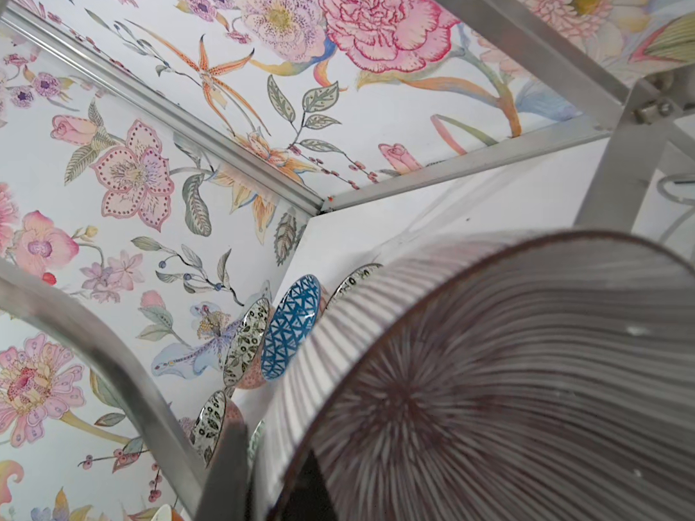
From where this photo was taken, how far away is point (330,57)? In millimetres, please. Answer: ~443 mm.
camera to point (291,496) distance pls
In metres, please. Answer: ~0.075 m.
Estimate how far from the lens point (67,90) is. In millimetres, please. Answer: ~616 mm.
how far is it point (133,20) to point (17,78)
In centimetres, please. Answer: ~26.3 cm.
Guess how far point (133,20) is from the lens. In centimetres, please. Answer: ~49.9 cm.
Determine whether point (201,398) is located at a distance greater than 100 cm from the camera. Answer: No.
